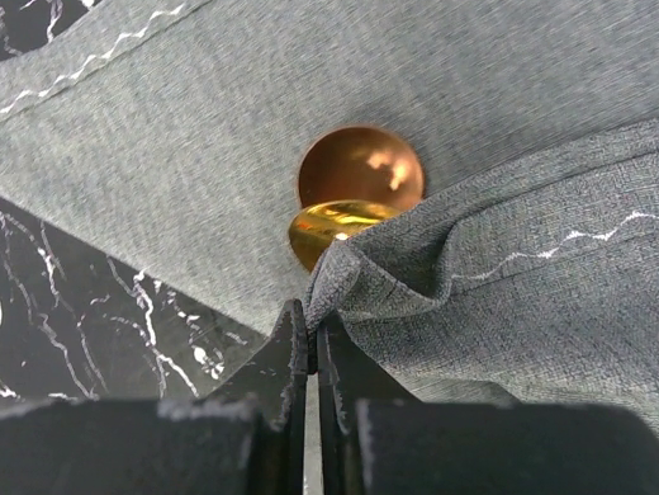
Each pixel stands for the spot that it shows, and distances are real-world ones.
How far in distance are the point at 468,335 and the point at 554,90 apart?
0.10 m

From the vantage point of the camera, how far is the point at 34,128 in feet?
0.85

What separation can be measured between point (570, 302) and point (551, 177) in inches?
1.78

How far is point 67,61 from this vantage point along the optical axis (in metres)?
0.25

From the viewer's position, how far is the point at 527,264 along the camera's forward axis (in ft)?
0.59

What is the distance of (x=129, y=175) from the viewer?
0.25 meters

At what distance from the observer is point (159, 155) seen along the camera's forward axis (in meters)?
0.24

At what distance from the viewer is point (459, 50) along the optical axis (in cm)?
19.4

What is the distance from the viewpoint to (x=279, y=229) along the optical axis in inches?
8.83

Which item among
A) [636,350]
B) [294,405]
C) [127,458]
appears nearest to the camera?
[127,458]

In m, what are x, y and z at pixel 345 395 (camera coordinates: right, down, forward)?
(0.003, 0.024, 0.080)

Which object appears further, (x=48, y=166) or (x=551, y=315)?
(x=48, y=166)

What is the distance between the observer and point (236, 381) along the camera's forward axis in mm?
88

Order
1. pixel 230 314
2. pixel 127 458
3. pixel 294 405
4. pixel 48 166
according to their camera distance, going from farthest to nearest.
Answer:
pixel 48 166, pixel 230 314, pixel 294 405, pixel 127 458

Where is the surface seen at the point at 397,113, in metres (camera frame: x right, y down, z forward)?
(0.028, -0.055, 0.204)

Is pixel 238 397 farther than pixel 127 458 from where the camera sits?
Yes

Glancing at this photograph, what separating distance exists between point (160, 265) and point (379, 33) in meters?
0.14

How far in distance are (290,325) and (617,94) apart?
14.6 centimetres

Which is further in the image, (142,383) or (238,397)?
(142,383)

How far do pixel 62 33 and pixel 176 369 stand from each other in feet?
0.61

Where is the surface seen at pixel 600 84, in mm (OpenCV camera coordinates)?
(98, -59, 180)

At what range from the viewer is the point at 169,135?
241 millimetres

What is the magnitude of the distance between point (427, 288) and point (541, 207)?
49 mm
